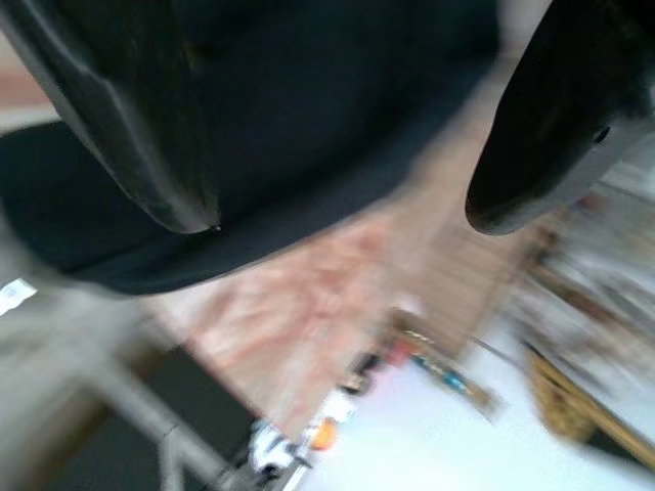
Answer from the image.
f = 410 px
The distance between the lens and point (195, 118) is 8.2 centimeters.
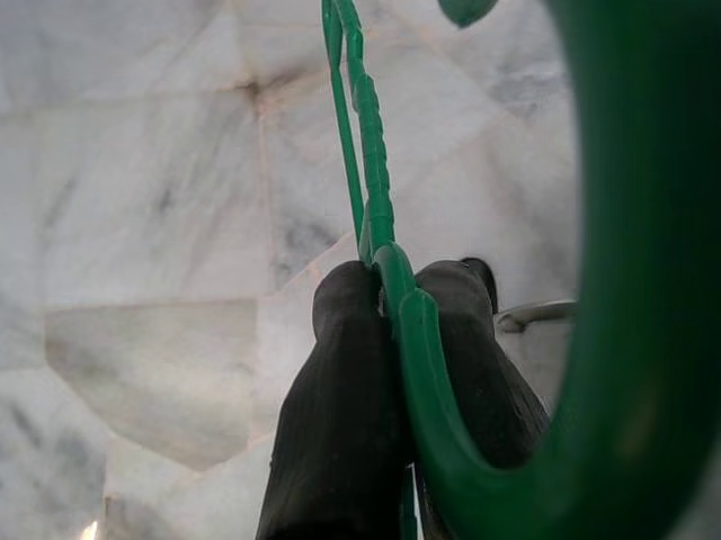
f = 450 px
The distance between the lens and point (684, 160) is 7.4 centimeters.
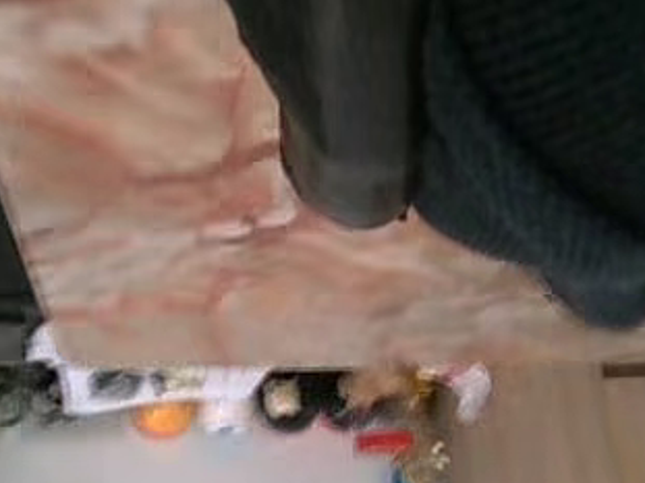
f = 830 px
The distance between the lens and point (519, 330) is 64.3 centimeters.
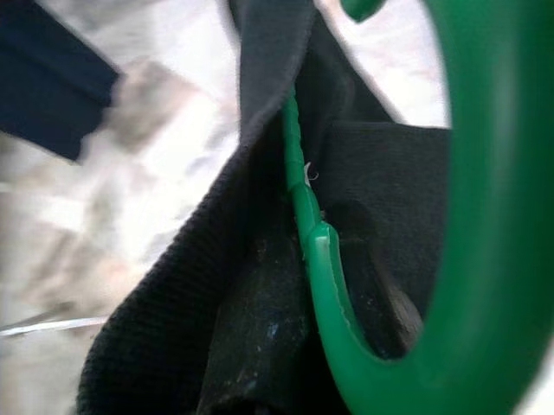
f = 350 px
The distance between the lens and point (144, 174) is 107.4 centimeters.
